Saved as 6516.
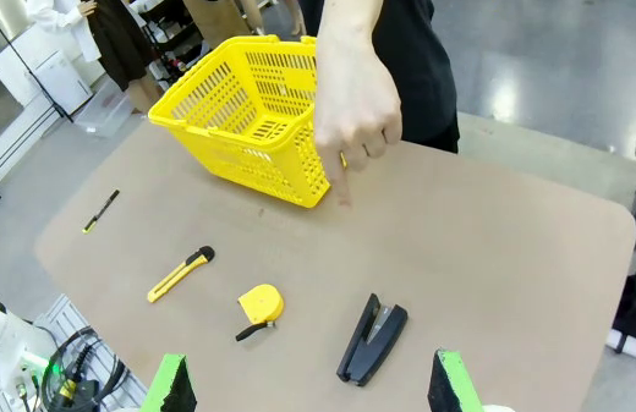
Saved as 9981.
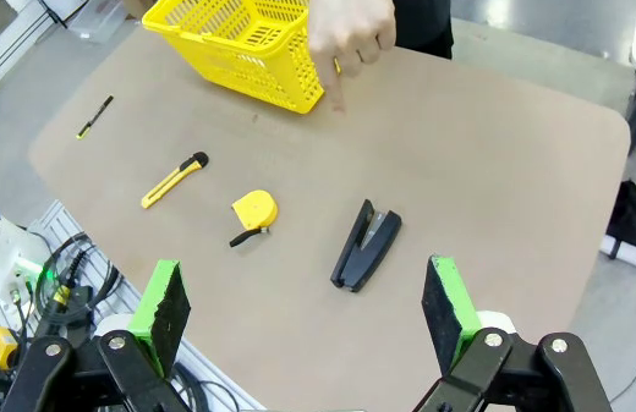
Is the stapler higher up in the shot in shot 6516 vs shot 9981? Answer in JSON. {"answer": "no"}
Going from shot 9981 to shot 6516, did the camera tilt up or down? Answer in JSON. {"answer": "up"}
